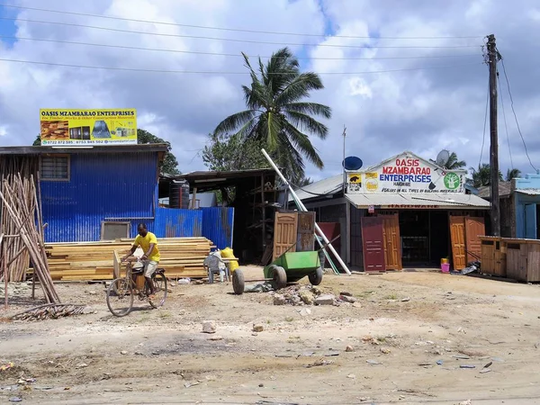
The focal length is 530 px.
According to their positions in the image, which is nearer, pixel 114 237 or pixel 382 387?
pixel 382 387

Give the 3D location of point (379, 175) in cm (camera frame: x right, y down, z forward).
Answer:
(460, -116, 2217)

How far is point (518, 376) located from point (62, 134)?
16306mm

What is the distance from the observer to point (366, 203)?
20219mm

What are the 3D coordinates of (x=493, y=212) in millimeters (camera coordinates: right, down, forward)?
(8463, 392, 19938)

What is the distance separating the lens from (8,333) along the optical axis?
8.68 meters

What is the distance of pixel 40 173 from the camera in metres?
17.6

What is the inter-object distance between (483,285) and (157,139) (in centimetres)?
3627

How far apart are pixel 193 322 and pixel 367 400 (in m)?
4.78

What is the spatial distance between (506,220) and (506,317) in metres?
12.5

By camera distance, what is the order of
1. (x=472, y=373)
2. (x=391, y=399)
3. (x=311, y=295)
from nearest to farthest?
(x=391, y=399)
(x=472, y=373)
(x=311, y=295)

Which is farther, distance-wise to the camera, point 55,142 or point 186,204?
point 186,204

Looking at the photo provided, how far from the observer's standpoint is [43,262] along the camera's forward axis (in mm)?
11625

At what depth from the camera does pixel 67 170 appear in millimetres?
17828

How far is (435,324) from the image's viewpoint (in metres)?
9.73

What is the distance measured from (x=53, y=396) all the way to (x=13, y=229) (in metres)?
10.3

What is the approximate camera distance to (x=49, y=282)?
1123 centimetres

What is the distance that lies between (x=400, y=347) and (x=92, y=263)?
1085 centimetres

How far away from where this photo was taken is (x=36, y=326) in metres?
9.29

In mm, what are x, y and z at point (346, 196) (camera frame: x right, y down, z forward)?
(3101, -236, 21234)

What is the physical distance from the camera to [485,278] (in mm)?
18266

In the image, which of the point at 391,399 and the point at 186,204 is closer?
the point at 391,399

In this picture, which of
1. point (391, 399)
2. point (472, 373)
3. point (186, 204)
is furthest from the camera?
point (186, 204)
